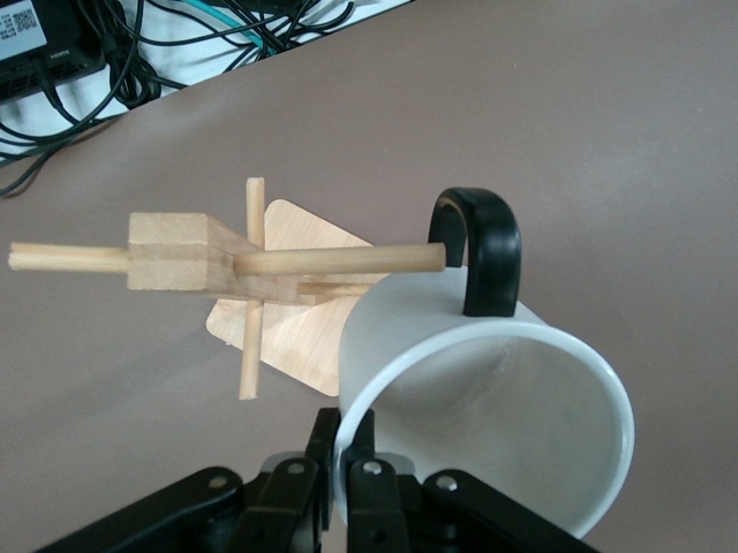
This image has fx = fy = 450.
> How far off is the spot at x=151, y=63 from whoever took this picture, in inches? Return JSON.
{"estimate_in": 19.7}
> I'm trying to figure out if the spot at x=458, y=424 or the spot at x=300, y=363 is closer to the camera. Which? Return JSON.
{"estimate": "spot at x=458, y=424"}
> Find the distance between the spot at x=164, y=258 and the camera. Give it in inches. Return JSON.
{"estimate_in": 5.6}
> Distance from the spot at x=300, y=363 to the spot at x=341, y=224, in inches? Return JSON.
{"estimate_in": 6.1}
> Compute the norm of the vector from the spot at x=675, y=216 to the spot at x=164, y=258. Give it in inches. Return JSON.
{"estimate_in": 21.3}
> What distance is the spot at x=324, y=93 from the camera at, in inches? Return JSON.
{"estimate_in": 19.7}
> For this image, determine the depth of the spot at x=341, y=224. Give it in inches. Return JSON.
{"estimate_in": 19.3}
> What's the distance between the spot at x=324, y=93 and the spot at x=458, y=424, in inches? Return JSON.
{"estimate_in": 16.0}
